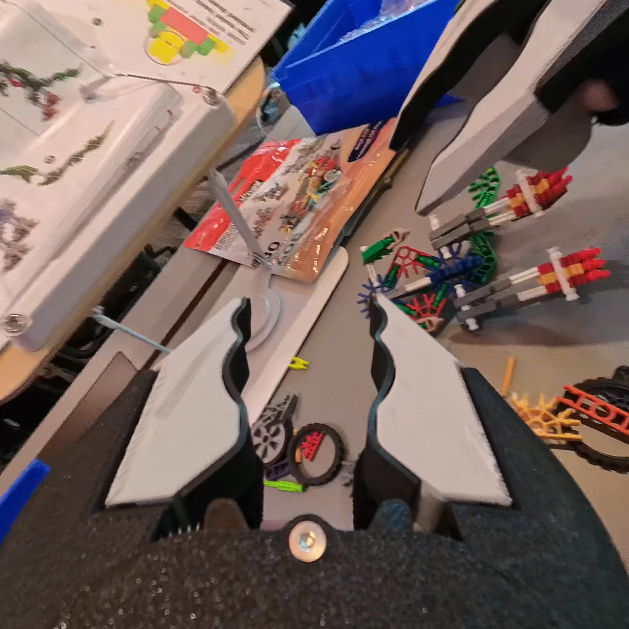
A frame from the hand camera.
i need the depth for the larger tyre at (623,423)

157mm

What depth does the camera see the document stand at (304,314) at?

325mm

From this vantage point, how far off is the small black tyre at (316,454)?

240mm

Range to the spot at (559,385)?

187mm

